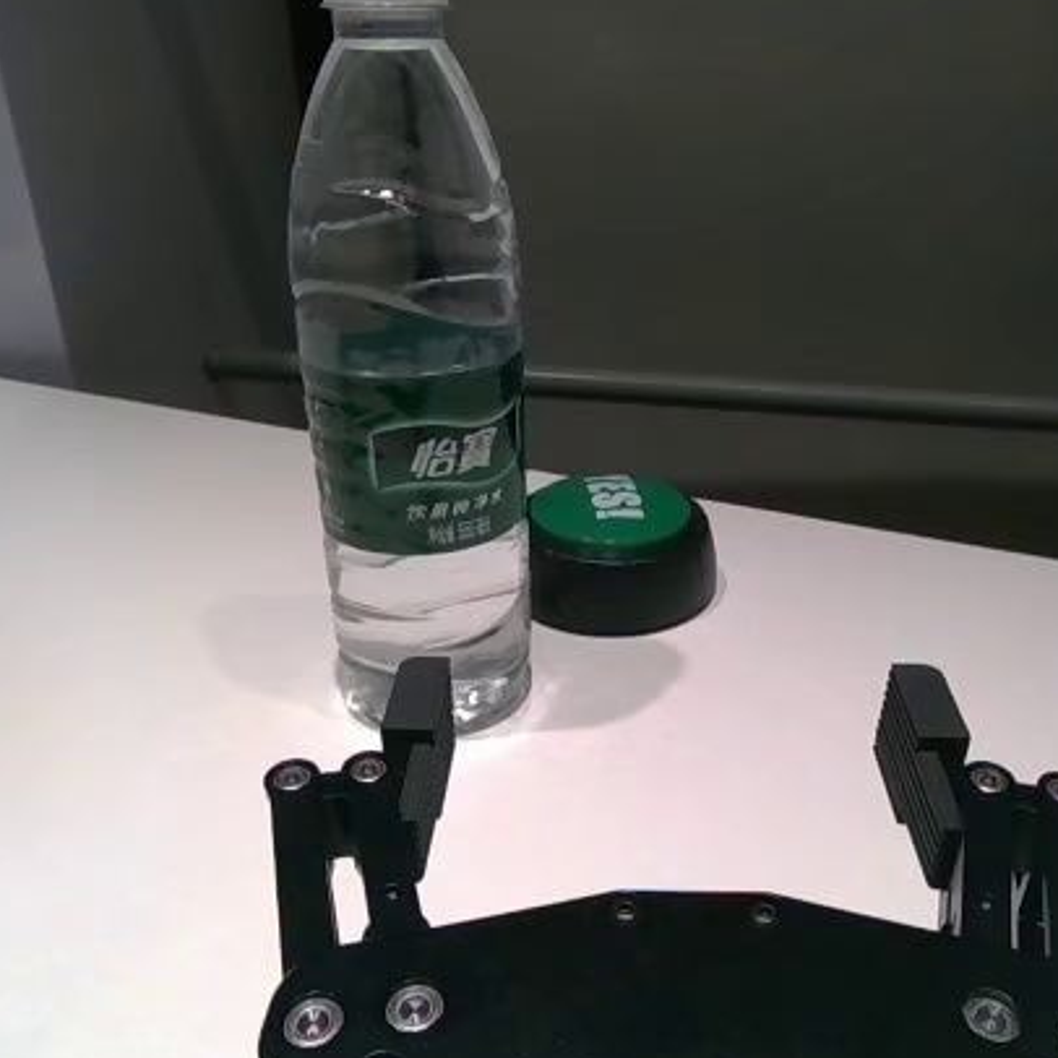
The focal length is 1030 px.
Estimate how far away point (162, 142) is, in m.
0.690
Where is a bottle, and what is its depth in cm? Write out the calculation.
Pixel: (400, 214)
Edges: (298, 333), (519, 322)
Apparent span = √((519 - 298)² + (333 - 322)²) = 221 px
Physical span ≈ 5.6 cm
Depth = focal length × physical span / apparent span = 1030 × 5.6 / 221 = 26.1 cm
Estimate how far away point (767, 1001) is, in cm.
10.3
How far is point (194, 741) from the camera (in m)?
0.316
